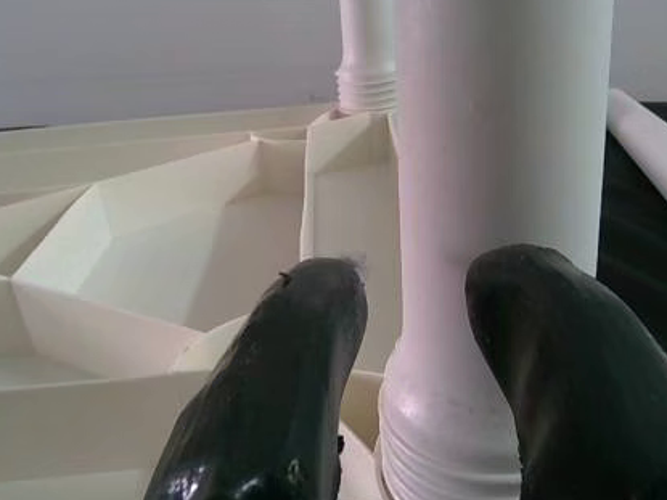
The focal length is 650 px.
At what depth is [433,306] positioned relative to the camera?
0.369ft

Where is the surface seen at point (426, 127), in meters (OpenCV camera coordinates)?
(0.015, -0.020, 0.103)

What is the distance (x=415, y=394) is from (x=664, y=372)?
0.06 metres

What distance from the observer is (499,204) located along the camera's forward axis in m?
0.10

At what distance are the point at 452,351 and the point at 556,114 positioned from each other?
4.3 centimetres

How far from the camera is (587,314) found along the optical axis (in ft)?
0.24

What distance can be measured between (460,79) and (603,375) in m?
0.05

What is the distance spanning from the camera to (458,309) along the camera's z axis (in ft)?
0.36

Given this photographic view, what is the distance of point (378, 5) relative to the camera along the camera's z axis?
32.9cm

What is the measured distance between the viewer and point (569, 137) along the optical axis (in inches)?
3.93

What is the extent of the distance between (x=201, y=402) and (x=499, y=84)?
61 mm

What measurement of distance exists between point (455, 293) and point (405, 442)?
31 millimetres

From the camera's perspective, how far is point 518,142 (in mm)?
99

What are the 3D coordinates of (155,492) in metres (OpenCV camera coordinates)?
(-0.017, 0.024, 0.066)

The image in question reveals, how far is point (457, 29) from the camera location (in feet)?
0.29

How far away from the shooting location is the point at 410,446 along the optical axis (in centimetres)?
12.0

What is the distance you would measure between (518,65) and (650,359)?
0.154 feet

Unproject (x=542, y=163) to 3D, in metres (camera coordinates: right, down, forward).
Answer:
(0.033, -0.014, 0.101)
